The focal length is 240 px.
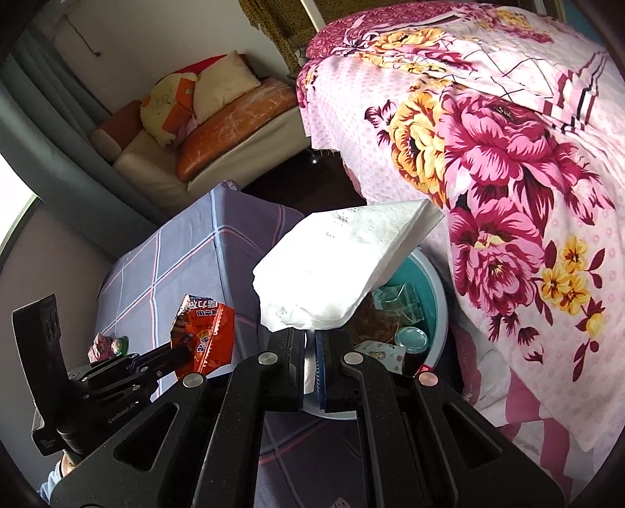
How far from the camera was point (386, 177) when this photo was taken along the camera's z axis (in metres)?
0.33

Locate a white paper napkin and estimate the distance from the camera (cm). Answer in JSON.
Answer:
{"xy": [344, 266], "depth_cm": 10.8}

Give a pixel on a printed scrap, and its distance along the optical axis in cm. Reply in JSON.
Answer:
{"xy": [381, 352], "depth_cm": 30.6}

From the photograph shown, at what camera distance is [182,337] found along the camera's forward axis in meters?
0.18

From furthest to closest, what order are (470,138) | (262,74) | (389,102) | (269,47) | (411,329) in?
(262,74) > (269,47) > (411,329) > (389,102) > (470,138)

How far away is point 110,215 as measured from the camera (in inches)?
28.14

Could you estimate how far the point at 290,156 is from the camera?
1053 millimetres

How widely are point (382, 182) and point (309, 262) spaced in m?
0.27

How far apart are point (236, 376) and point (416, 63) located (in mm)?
399

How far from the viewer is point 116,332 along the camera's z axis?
374 mm

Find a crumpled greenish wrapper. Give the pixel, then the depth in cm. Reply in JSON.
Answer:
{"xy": [399, 305], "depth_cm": 34.0}

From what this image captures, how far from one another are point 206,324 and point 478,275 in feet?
0.82

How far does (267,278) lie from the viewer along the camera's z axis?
0.442 feet

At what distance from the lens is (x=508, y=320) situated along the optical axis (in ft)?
0.49

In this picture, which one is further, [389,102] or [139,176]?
[139,176]

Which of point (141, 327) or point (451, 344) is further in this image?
point (451, 344)

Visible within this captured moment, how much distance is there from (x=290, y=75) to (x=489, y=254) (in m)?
1.54

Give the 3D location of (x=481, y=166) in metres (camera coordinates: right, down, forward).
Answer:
(0.142, -0.071, 0.151)

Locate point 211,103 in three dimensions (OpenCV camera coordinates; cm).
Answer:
(-54.5, -83.3, 107.8)

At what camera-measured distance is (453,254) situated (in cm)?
21.1

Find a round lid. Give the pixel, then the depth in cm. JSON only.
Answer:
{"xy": [410, 336], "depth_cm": 32.1}
